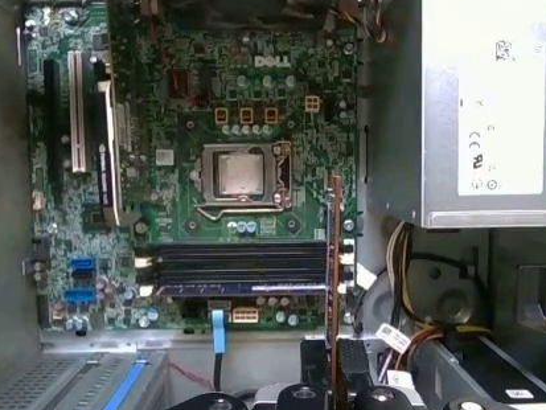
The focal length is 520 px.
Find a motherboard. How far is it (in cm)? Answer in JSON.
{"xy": [188, 148], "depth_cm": 39.2}
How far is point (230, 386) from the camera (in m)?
0.426
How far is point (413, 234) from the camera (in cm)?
41.2
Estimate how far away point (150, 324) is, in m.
0.403
